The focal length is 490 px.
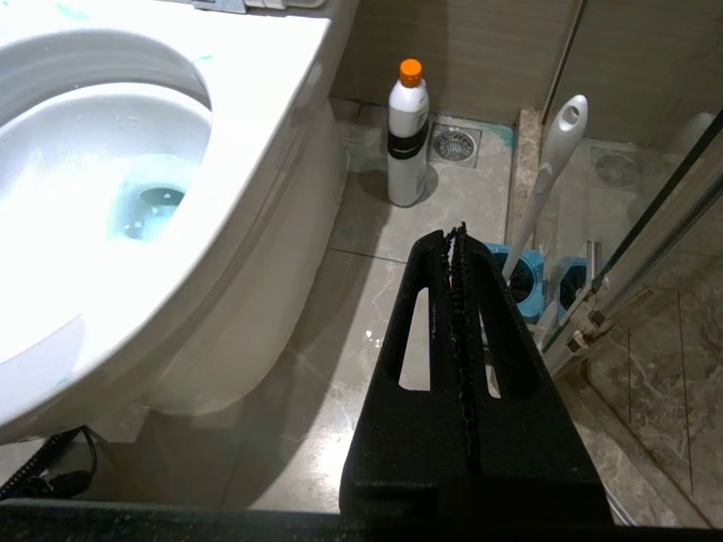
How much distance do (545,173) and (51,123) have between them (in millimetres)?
535

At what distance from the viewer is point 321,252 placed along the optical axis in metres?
0.821

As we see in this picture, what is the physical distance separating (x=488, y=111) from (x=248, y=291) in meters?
0.627

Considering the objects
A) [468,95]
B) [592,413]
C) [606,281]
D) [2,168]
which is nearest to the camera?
[606,281]

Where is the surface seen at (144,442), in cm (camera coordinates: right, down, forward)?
(-31.0, 24.6, 71.6)

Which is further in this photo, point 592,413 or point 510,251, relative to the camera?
point 592,413

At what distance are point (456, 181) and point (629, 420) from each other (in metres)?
0.502

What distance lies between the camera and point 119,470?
70.0 centimetres

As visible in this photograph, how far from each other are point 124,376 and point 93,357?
4.5 centimetres

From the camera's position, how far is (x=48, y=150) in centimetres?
57.3

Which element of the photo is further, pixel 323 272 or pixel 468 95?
pixel 468 95

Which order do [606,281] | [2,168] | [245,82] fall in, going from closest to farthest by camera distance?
[606,281]
[245,82]
[2,168]

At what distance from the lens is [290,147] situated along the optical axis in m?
0.484

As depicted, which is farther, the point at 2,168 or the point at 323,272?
the point at 323,272

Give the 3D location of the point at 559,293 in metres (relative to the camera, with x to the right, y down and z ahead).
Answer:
(0.218, 0.025, 0.519)

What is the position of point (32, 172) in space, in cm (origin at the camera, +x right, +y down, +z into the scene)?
(-36.5, -11.0, 56.8)

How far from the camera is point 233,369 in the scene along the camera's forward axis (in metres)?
0.665

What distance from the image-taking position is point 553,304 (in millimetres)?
545

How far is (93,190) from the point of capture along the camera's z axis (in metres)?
0.605

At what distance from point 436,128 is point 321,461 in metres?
0.664

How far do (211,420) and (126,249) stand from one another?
27.9cm

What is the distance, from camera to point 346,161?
90.5 centimetres

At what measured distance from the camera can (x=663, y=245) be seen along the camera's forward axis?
11.90 inches
